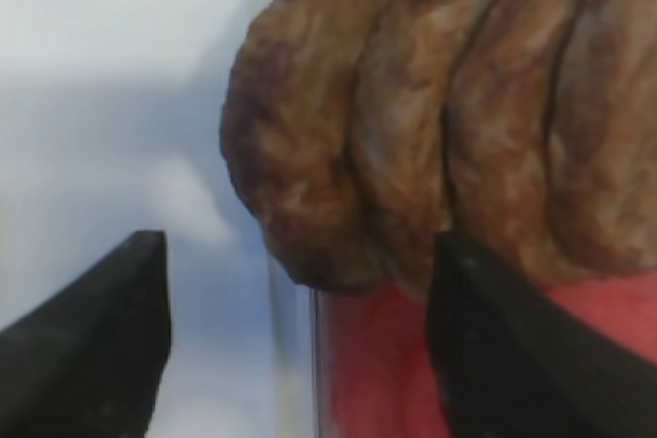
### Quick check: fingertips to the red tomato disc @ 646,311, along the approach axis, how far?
Looks like 2.7 in.

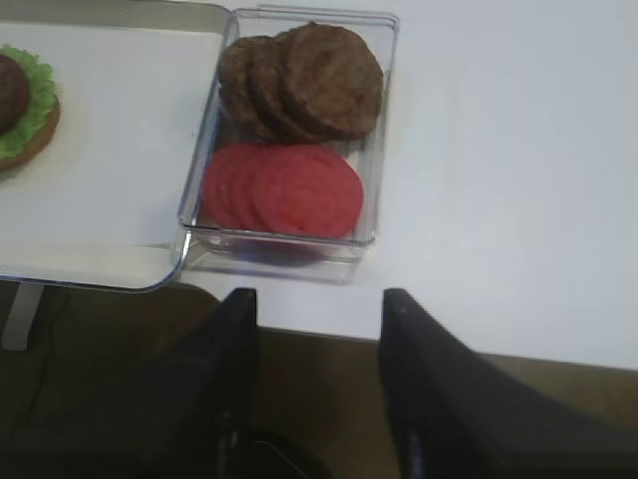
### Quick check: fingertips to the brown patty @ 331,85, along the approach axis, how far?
Looks like 10.6 in.

